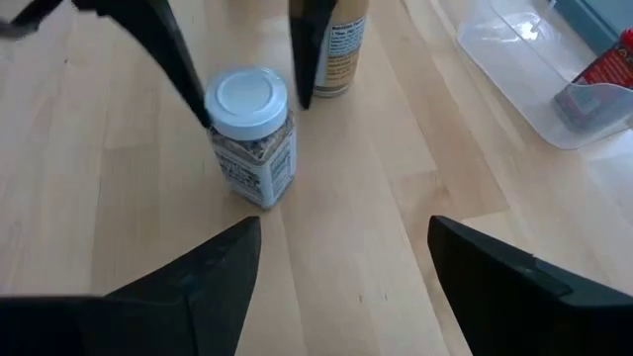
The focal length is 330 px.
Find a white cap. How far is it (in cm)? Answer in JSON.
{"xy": [247, 92], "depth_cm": 18.0}
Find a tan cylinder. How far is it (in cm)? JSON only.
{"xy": [346, 26], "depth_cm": 24.3}
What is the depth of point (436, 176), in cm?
28.1
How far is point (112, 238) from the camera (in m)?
0.245
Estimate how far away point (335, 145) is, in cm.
29.2
